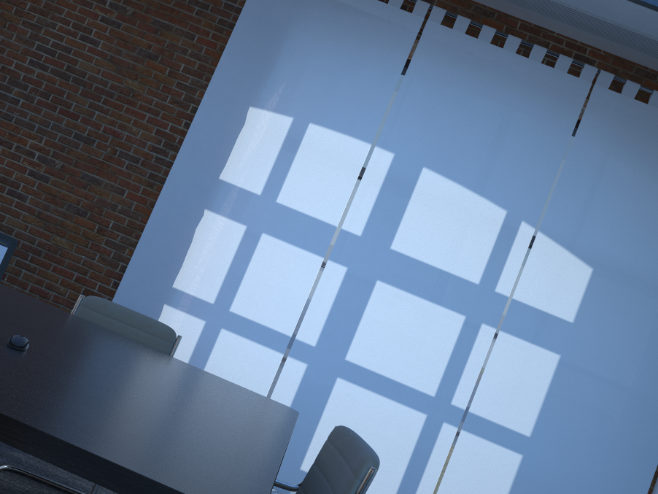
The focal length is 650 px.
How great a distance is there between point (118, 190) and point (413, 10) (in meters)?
2.62

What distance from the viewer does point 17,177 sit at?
4.88m

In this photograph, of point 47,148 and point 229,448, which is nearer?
point 229,448

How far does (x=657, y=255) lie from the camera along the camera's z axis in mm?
4732

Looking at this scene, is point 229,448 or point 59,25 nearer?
point 229,448

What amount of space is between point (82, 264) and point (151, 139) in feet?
3.53

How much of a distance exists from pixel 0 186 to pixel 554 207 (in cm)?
415

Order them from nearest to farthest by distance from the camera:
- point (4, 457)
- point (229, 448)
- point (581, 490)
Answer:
1. point (229, 448)
2. point (4, 457)
3. point (581, 490)

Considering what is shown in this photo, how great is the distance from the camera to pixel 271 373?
462 centimetres

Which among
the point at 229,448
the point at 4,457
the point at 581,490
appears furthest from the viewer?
the point at 581,490

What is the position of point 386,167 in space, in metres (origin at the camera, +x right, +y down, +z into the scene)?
(0.42, -0.59, 4.81)

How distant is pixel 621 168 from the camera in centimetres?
481

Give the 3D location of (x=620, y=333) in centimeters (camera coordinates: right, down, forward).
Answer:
(209, 62, 466)

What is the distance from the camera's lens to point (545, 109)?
487cm

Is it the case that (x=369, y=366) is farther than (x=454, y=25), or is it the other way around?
(x=454, y=25)

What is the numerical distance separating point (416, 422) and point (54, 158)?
3337 millimetres

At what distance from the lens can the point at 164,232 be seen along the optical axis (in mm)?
4748

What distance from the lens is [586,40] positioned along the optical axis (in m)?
5.01

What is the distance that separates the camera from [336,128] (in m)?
4.85

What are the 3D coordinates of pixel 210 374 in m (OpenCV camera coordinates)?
(-0.55, 0.60, 3.00)

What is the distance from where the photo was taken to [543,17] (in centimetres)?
494

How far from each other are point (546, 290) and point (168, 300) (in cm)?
274

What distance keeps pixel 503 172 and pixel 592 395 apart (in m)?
1.72
